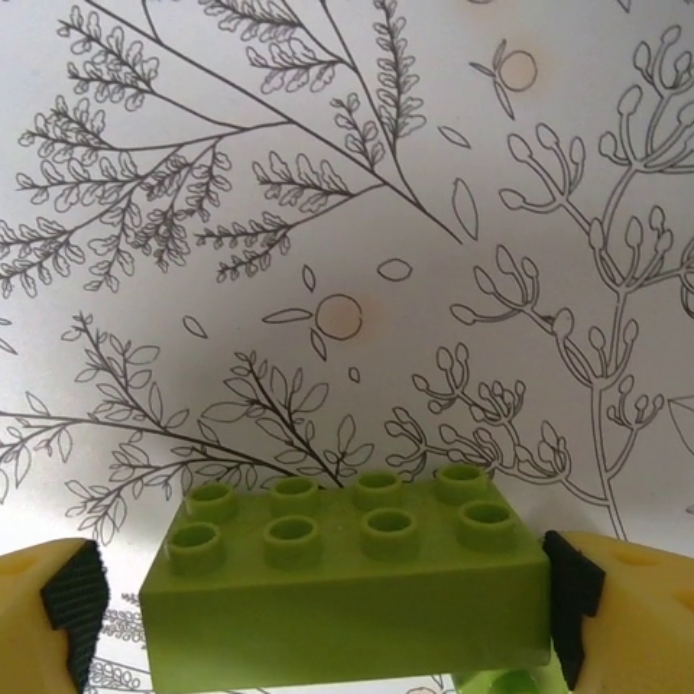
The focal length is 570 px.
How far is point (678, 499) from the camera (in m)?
0.118
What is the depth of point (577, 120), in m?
0.103
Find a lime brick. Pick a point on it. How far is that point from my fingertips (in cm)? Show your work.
Where the fingertips would meet: at (322, 561), depth ≈ 9.3 cm
Lime brick: at (383, 577), depth ≈ 8.6 cm
Forward = object depth − fingertip depth = 8.6 − 9.3 = -0.7 cm
Right of the fingertips ≈ 0.9 cm
Down from the fingertips ≈ 0.0 cm
Distance = √(forward² + right² + down²) = √((-0.7)² + 0.9² + 0.0²) = 1.1 cm
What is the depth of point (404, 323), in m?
0.110
